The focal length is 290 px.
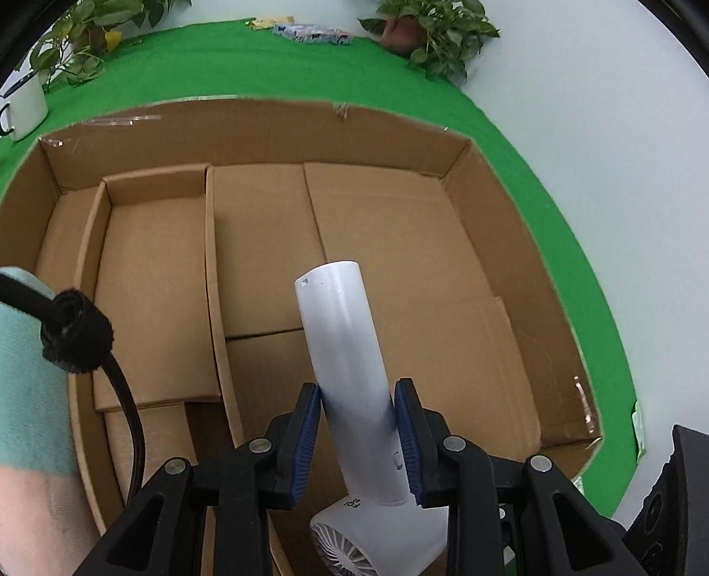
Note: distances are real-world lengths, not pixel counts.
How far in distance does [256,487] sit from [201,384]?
118 mm

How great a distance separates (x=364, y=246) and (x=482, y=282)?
136mm

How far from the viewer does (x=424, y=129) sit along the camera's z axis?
0.277 m

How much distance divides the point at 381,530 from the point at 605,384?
19.19 inches

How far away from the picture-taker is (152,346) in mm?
153

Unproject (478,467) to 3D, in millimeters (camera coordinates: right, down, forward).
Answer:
(33, 47, 62)

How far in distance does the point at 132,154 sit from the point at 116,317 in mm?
145

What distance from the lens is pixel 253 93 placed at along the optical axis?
1.010 feet

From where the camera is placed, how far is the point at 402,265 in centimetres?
26.4

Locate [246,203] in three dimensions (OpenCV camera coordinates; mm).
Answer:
(-94, -75, 237)

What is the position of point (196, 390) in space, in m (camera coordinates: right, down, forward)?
(-0.096, 0.060, 0.150)

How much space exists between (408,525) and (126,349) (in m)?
0.189

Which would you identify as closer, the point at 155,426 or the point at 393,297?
the point at 155,426

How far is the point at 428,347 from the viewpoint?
0.232 metres

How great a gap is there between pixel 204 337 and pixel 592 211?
0.701m

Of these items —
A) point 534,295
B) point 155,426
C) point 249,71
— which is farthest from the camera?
point 249,71

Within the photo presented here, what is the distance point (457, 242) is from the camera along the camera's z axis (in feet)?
1.007

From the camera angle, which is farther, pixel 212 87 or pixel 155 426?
pixel 212 87

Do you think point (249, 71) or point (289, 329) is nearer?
point (289, 329)

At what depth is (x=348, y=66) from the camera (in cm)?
43.6

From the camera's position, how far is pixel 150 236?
0.608ft

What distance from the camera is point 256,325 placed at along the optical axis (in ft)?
0.634

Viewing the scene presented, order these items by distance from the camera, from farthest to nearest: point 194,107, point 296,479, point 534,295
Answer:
point 534,295 → point 194,107 → point 296,479
